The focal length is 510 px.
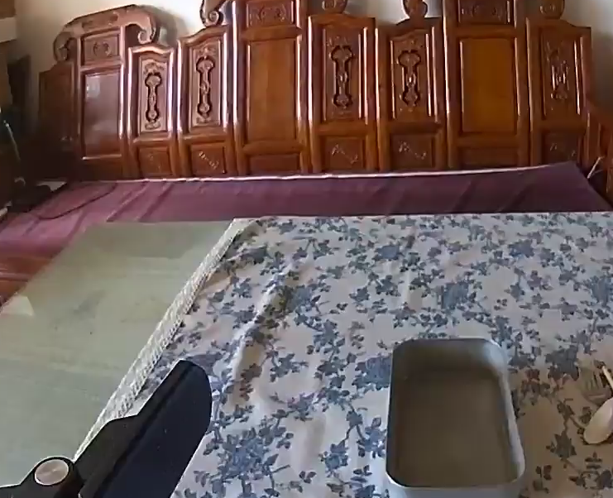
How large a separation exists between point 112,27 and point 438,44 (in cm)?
121.0

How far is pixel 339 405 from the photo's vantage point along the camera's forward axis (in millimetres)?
556

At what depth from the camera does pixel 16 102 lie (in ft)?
6.21

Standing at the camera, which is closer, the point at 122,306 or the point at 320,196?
the point at 122,306

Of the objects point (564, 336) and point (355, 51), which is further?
point (355, 51)

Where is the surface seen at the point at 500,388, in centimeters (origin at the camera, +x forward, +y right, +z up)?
(52.8, 21.3, -16.1)

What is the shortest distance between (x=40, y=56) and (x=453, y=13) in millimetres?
1692

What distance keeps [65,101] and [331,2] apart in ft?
3.71

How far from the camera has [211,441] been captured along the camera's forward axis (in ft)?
1.73

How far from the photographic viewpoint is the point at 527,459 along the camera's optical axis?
1.439 ft

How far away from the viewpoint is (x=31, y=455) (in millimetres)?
518

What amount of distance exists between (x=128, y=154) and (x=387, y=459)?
1.67 m

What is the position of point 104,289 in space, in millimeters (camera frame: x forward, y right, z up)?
(862, -365, -75)

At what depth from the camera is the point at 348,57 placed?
154.7 centimetres

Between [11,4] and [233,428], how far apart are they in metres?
2.16

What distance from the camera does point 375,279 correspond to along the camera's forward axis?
0.79 meters

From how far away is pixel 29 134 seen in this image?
5.954ft

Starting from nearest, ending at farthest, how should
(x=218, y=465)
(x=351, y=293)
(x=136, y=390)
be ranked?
(x=218, y=465)
(x=136, y=390)
(x=351, y=293)

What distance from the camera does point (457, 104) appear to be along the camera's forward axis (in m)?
1.50

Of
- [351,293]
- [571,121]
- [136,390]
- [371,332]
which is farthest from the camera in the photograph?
[571,121]

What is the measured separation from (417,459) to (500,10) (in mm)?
1417

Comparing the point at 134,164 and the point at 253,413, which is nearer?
the point at 253,413

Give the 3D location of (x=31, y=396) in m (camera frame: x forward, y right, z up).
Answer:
(0.617, -0.394, -0.204)
